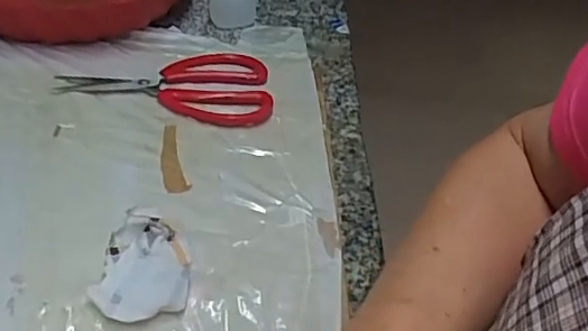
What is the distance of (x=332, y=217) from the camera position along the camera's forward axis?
422 millimetres

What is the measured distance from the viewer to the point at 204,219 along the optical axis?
1.321ft

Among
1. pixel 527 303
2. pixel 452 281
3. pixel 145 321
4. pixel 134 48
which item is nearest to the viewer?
pixel 527 303

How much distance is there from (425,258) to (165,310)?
142 mm

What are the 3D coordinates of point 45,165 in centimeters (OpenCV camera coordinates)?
(-16.6, 0.0, 42.6)

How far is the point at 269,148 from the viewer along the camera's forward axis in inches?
18.34

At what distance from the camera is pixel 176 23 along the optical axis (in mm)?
622

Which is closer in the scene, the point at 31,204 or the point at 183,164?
the point at 31,204

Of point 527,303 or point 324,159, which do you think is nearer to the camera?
point 527,303

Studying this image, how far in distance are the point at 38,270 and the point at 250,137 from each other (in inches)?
7.04

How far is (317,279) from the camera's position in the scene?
1.241 feet

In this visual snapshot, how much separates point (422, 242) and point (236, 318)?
111 mm

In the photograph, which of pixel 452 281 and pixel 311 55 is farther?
pixel 311 55

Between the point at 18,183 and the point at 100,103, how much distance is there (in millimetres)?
102

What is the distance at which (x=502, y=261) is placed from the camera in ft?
1.006

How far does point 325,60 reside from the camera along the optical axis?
1.962 feet

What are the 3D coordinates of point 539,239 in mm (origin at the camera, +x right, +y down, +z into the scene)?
(107, 32, 270)

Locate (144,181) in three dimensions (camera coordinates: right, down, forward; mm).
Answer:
(-99, 10, 420)

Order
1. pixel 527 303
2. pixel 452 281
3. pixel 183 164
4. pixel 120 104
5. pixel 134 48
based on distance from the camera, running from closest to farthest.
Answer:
pixel 527 303
pixel 452 281
pixel 183 164
pixel 120 104
pixel 134 48

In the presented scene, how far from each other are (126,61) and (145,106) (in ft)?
0.271

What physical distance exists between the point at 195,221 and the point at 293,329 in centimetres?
9.6

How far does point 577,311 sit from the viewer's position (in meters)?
0.222

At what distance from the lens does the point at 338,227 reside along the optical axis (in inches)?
16.35
